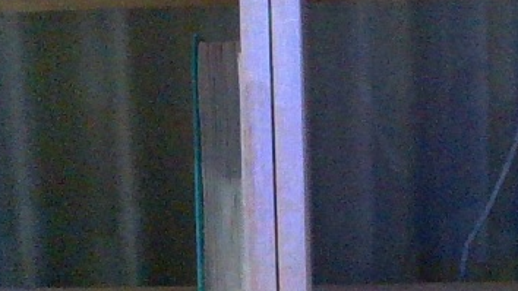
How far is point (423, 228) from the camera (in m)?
0.883
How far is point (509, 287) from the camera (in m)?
0.745
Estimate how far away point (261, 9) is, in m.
0.357
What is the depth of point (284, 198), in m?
0.367
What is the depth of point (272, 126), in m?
0.366
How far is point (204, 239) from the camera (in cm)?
46.7
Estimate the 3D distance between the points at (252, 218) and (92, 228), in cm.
43.8
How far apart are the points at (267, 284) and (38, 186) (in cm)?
51.0
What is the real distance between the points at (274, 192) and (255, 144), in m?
0.033
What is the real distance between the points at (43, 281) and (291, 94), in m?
0.503
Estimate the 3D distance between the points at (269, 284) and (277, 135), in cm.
9.8
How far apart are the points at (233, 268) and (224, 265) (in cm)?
1.0
